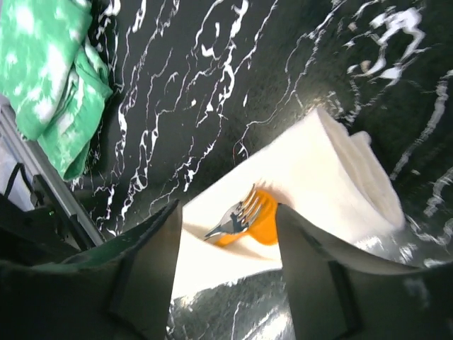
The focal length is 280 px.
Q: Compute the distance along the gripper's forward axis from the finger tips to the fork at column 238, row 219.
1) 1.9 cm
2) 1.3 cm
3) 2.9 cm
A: 3
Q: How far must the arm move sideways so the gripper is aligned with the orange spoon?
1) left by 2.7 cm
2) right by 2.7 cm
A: 2
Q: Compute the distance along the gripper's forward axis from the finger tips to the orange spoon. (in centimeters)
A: 1.7 cm
